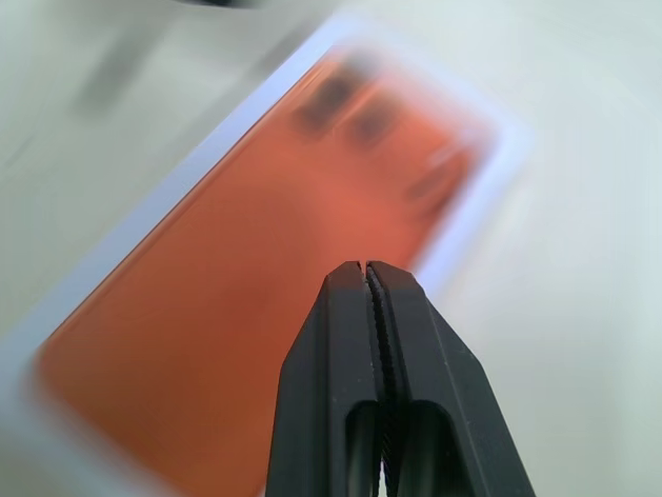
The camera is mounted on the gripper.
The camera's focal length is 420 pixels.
<question>Estimate depth: the point at 167,210. [centimetres] Just the number.</question>
<answer>12.4</answer>
<question>Pick the farther one: the point at 382,457 or the point at 78,103.</question>
<answer>point at 78,103</answer>
<question>What is the depth value of the point at 397,460? [centimetres] Just the number.</question>
<answer>6.4</answer>
